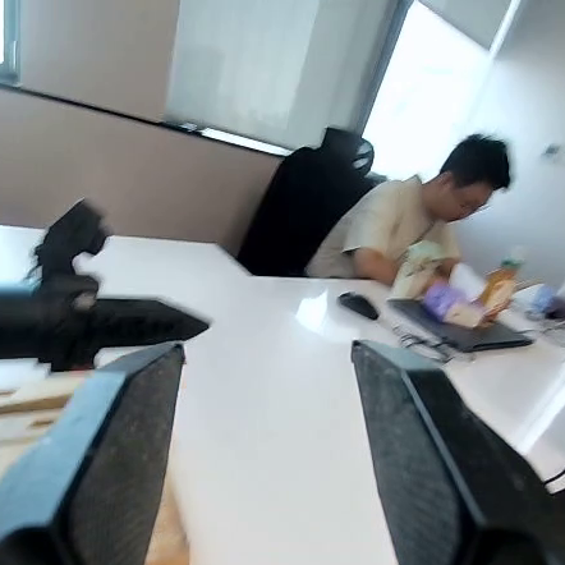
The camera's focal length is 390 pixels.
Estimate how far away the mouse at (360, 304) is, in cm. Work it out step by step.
Physical span ≈ 8.4 cm
Opposite edges: (342, 295), (378, 314)
Span in pixels = √((378 − 342)² + (314 − 295)²) = 41 px
Distance = focal length × physical span ÷ span in pixels = 390 × 8.4 ÷ 41 = 79.9 cm
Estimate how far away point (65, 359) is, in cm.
24.7
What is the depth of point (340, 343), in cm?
66.6
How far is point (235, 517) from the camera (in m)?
0.337
